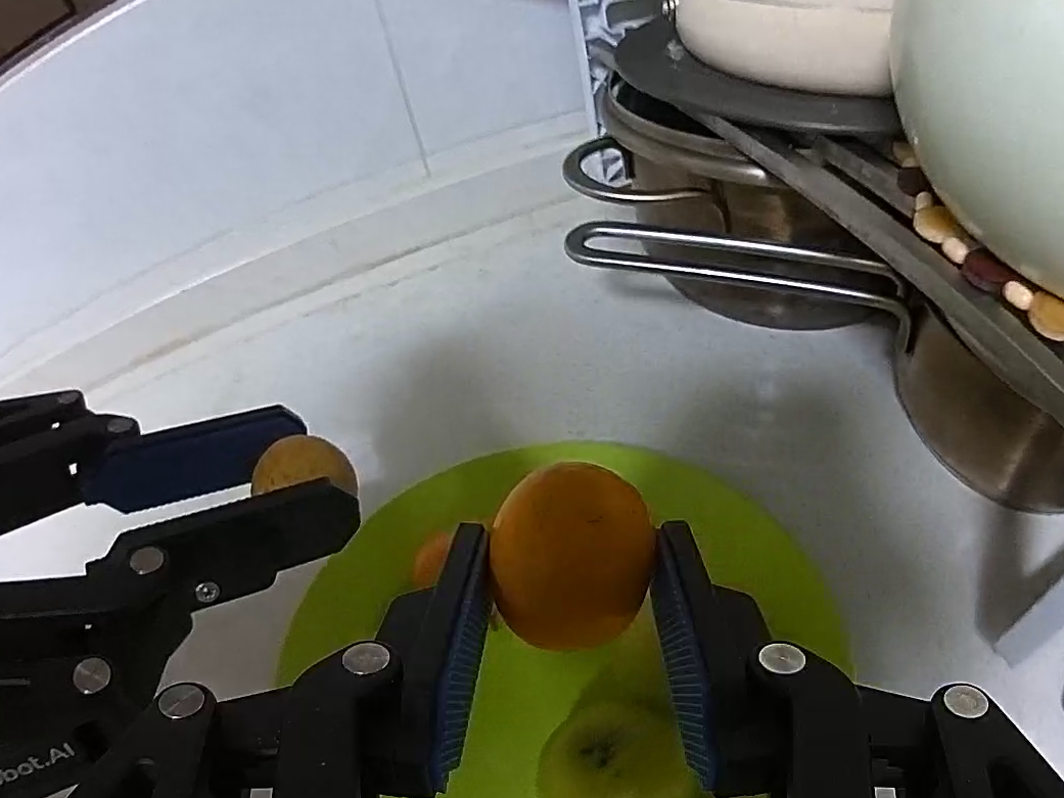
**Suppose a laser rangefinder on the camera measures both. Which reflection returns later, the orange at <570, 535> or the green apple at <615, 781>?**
the green apple

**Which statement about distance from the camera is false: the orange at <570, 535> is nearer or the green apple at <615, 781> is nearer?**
the green apple is nearer

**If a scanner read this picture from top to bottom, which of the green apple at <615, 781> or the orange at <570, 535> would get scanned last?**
the green apple

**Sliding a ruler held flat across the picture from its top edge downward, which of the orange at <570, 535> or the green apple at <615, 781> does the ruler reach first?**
the orange

